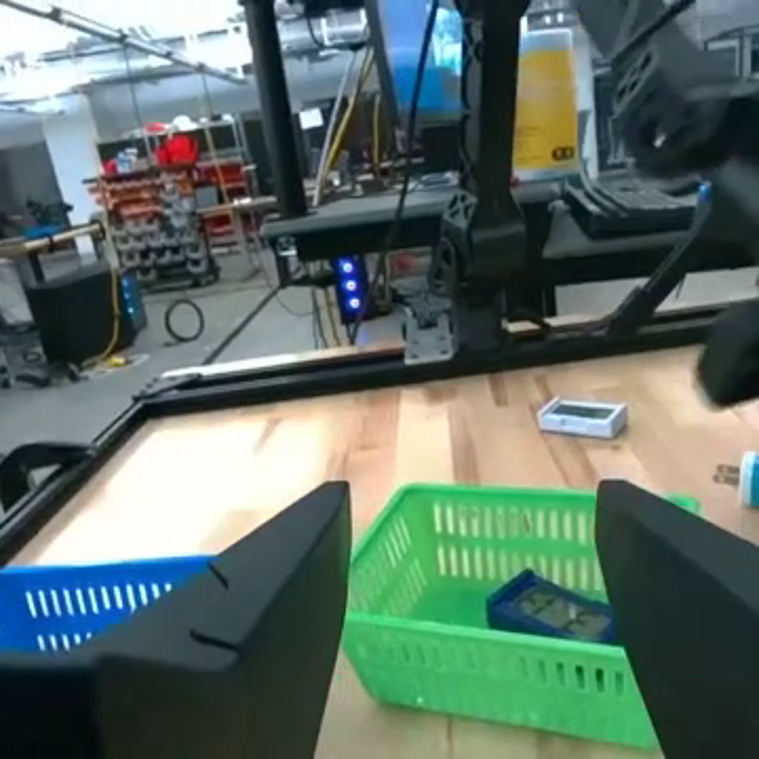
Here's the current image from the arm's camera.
Query: Does the left side of the frame lie nearer to the blue tray at (36, 608) than the right side does?
Result: Yes.
Query: Hit the white charger cube at (570, 418) sideways toward the nearest side edge of the frame. Which way is that, right or left?
Result: Right.
Query: Laying a cloth over one half of the frame, left or right, which half leaves the part of the blue tray at (36, 608) covered?
Result: Left.
